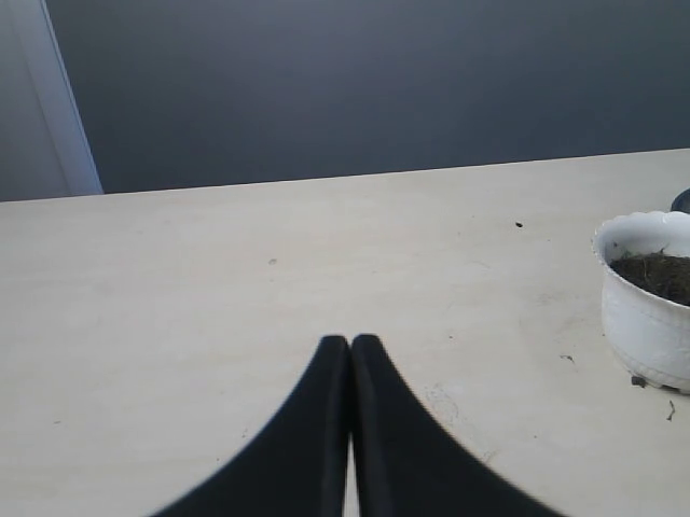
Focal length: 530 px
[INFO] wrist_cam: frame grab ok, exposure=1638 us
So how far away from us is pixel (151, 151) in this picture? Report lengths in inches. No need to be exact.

38 in

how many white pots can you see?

There is one white pot in view.

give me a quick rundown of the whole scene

A pale, mostly bare tabletop with a plain dark grey background behind it. A white pot of soil is cut off at the right edge, with a few dark crumbs on the table around it and part of a dark object behind it. The dark pointed gripper tips come in from the bottom centre.

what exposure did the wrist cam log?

1638 us

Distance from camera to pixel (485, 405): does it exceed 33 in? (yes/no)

no

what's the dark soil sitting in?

A white pot with a scalloped rim

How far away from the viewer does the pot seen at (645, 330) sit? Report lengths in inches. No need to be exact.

14 in

